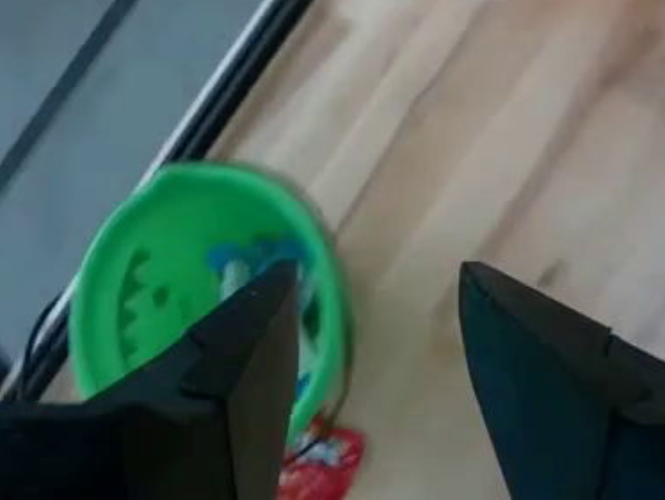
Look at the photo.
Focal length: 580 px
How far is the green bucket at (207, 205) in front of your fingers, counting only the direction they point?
24.0cm
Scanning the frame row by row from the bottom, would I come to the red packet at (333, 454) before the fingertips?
Yes
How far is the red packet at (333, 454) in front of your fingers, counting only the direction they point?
21.2cm
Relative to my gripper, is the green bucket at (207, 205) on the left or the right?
Left
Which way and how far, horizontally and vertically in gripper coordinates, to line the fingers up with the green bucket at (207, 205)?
8.8cm left and 8.1cm down
